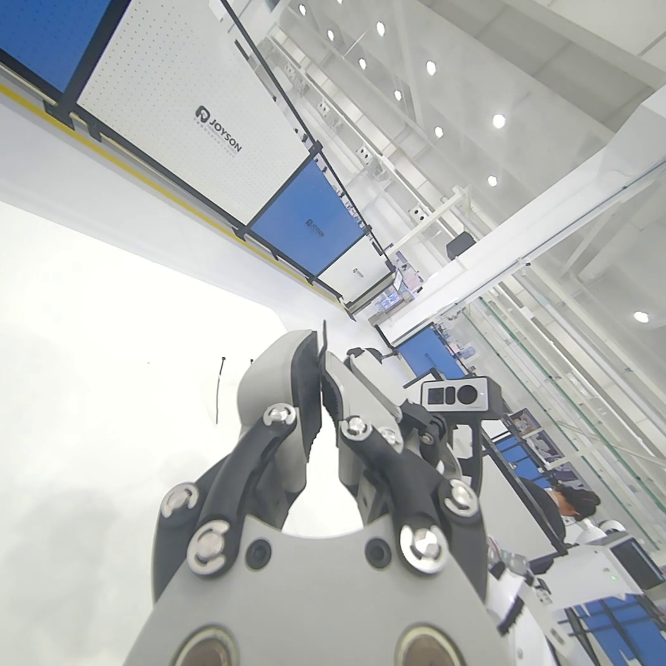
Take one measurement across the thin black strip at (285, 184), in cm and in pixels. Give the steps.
True size ≈ 75.7 cm
Opposite edges: (250, 226), (320, 144)
Apparent size = sqrt((320 - 250)^2 + (226 - 144)^2) = 108 px
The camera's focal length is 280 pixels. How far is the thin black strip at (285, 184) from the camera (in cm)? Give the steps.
Depth = focal length * true size / apparent size = 280 * 75.7 / 108 = 196.3 cm
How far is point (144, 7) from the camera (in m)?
1.25
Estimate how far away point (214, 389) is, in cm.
41.7
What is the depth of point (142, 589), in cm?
23.0
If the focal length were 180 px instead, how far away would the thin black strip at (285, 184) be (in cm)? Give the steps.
Depth = focal length * true size / apparent size = 180 * 75.7 / 108 = 126.2 cm
